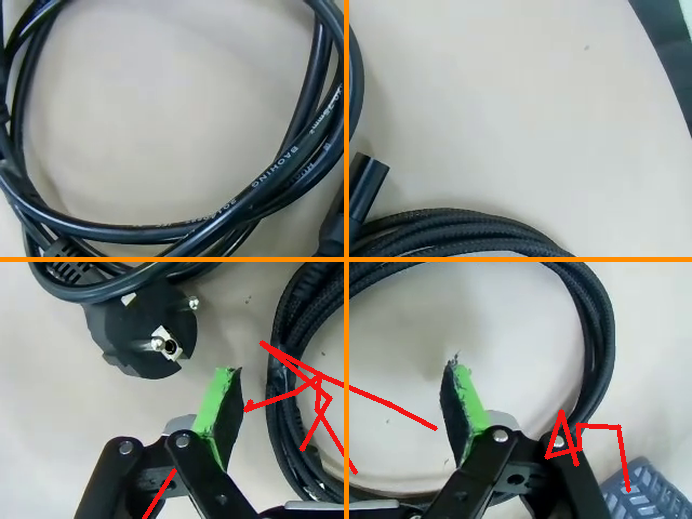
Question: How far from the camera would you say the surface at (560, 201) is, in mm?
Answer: 146

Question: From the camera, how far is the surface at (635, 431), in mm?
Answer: 191

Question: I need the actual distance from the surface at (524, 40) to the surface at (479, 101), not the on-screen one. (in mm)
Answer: 35

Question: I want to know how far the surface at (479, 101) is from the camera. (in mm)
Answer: 134

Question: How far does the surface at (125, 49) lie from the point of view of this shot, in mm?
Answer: 120

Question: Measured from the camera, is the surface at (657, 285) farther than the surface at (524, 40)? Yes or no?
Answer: Yes.

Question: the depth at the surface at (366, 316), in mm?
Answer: 156

